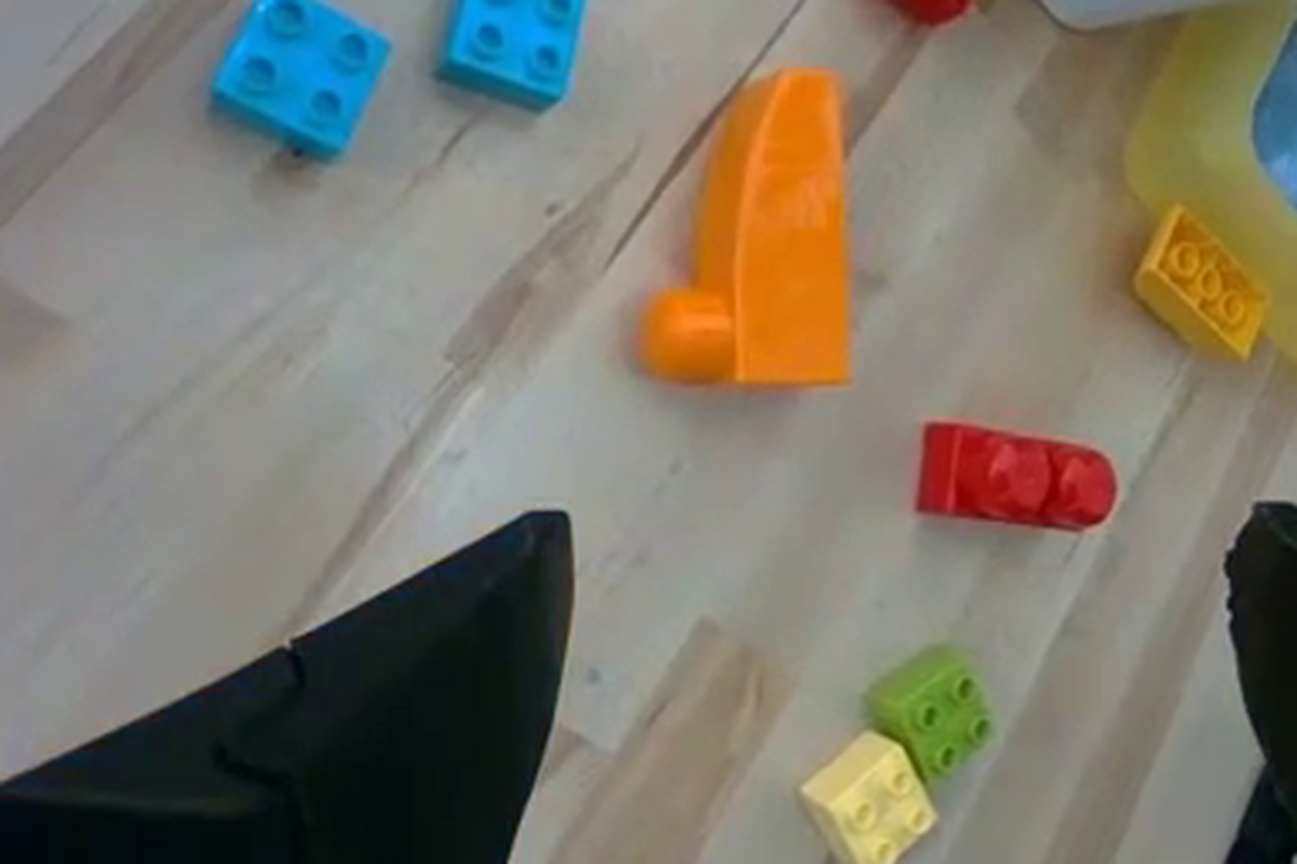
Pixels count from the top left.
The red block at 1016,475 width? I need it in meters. 0.029
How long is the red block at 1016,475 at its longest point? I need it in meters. 0.067
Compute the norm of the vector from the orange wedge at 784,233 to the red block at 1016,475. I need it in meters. 0.113
